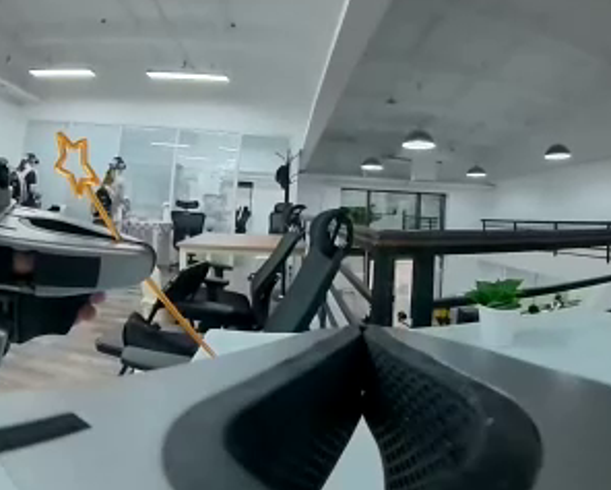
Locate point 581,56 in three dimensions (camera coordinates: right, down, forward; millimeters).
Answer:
(3768, -2458, 2700)

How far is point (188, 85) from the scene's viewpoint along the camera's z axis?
4763 millimetres

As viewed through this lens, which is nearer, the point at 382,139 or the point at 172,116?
the point at 172,116

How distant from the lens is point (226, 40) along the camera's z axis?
12.882ft

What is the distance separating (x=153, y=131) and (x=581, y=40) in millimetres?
6576

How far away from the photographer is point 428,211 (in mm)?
5691

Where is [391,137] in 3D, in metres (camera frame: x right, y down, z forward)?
(1.617, -2.040, 5.554)

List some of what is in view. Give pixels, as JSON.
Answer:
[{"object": "star stick", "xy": [83, 162]}]

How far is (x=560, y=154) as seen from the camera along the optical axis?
4072 mm

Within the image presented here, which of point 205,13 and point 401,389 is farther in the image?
point 205,13

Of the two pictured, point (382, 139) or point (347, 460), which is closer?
point (347, 460)

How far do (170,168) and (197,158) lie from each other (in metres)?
0.471

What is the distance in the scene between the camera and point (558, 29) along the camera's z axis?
237.9cm

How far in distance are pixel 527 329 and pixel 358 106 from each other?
5243 mm

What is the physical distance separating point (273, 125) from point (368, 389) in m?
5.212

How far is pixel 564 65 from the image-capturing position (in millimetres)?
2997

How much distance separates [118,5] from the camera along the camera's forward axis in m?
3.216

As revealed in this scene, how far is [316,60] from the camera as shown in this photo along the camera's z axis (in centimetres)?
426.8
